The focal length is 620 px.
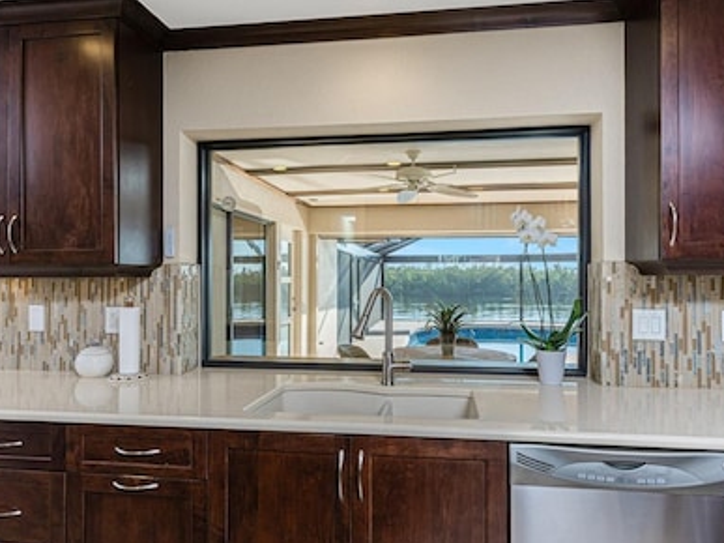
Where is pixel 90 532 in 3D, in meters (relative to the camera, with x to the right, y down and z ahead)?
(-0.85, 0.81, 1.96)

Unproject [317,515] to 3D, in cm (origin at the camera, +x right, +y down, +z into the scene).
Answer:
(-13, 72, 184)

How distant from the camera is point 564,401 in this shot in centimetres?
208

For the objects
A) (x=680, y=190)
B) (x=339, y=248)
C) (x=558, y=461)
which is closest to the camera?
(x=558, y=461)

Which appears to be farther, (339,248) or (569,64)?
(339,248)

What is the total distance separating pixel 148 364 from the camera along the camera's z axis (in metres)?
2.67

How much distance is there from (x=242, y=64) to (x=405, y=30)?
27.4 inches

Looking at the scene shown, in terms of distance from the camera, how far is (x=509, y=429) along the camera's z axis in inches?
67.8

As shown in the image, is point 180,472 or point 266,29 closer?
point 180,472

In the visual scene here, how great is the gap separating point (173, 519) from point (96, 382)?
79cm

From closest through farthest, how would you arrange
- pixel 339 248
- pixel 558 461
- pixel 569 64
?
pixel 558 461 < pixel 569 64 < pixel 339 248

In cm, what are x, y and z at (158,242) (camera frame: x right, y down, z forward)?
(-86, -12, 263)

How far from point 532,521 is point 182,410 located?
3.58 ft

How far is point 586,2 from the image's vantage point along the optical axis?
2.29 meters

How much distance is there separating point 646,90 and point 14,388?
2526 millimetres

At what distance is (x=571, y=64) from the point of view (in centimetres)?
237

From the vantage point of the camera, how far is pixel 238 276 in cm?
291

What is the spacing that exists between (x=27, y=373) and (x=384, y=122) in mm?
1865

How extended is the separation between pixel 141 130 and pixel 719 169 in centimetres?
210

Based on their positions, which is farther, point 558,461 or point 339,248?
point 339,248

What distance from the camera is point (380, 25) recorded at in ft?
7.96

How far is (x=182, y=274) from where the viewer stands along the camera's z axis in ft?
8.77

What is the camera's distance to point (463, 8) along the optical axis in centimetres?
234
